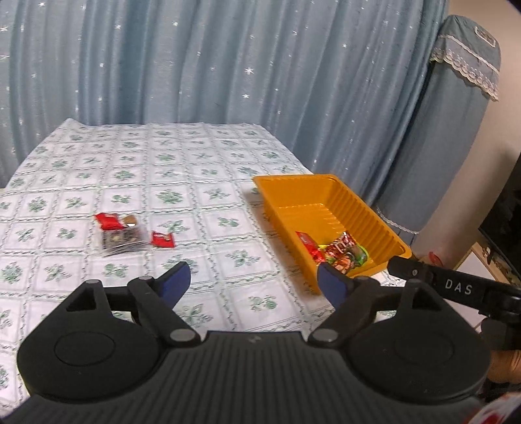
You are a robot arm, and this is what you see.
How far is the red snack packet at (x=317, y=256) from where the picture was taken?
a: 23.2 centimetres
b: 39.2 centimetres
b

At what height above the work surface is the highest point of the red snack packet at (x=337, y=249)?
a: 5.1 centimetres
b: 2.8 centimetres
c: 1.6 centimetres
a

